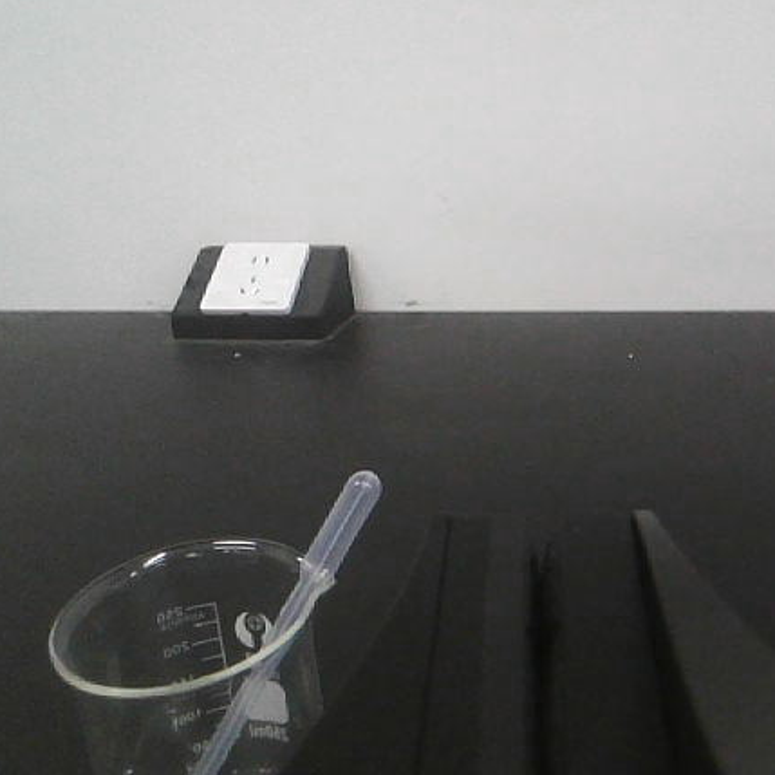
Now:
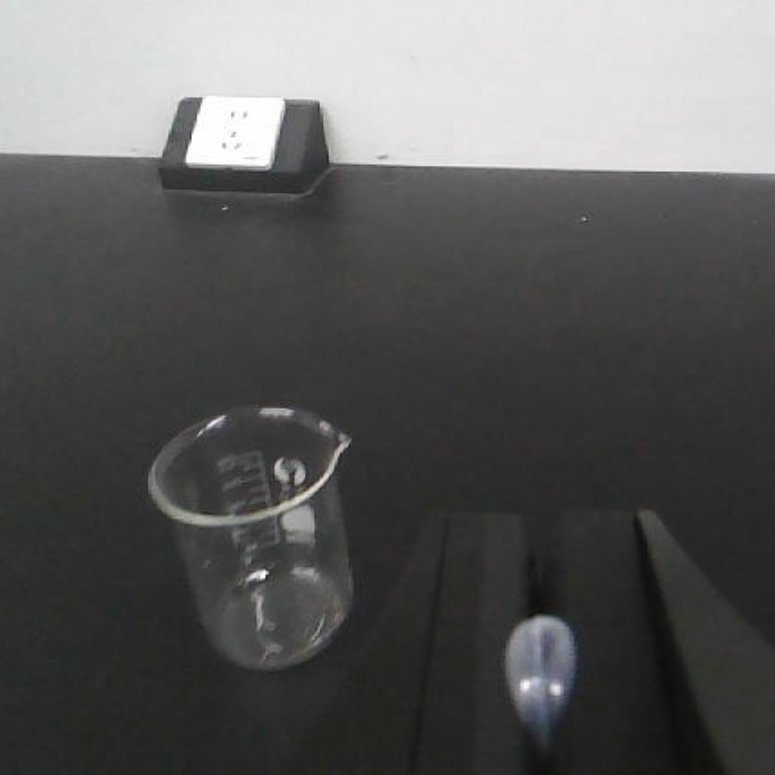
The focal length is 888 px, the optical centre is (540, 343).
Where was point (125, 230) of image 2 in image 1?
[125, 377]
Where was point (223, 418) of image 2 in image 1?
[164, 555]
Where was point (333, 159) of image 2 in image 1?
[358, 306]
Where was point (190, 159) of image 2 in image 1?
[205, 306]
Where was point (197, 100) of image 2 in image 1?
[218, 248]
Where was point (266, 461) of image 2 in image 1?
[224, 616]
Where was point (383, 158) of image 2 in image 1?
[412, 304]
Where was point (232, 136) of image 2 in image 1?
[251, 281]
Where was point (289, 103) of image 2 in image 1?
[314, 248]
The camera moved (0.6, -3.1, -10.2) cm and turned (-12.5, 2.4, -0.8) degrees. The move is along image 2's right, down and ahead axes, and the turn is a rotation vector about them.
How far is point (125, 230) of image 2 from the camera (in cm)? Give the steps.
Match in image 1: (125, 377)
Lens distortion: small
Without the rotation = (125, 377) rotated by (12.5, -2.4, 0.8) degrees = (72, 174)
Shift in y = 174 - 230 = -56 px
Pixels from centre = 174 - 343 = -169 px
Depth = (focal length * move down - pixels from centre * move ahead) / shift = (888 * (-3.1) - (-169) * (-10.2)) / (-56) = (-2752.8 - 1723.8) / (-56) = -4476.6 / (-56) = 79.9 cm
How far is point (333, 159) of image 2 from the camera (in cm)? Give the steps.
Match in image 1: (358, 306)
Lens distortion: small
Without the rotation = (358, 306) rotated by (12.5, -2.4, 0.8) degrees = (314, 103)
Shift in y = 103 - 159 = -56 px
Pixels from centre = 103 - 343 = -240 px
Depth = (focal length * move down - pixels from centre * move ahead) / shift = (888 * (-3.1) - (-240) * (-10.2)) / (-56) = (-2752.8 - 2448) / (-56) = -5200.8 / (-56) = 92.9 cm
